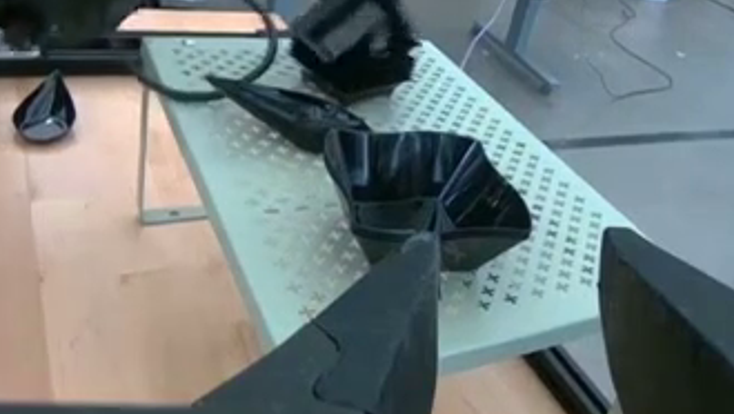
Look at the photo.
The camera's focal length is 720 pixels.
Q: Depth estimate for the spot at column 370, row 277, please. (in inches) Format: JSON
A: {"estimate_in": 4}
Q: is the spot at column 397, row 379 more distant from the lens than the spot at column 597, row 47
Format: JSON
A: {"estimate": false}
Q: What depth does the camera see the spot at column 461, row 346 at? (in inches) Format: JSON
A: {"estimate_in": 12}
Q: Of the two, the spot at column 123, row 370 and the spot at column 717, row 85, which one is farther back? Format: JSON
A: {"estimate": "spot at column 717, row 85"}
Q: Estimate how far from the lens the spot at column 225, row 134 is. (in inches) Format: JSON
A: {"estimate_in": 17}
